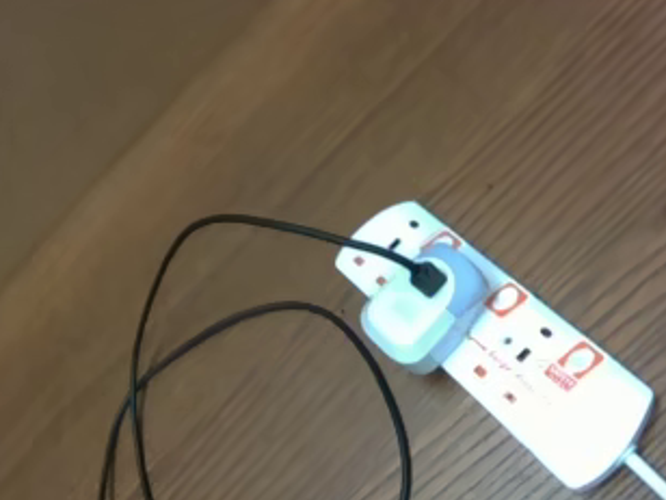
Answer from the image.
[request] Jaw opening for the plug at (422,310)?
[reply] 6.7cm
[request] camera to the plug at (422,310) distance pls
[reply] 38.2cm
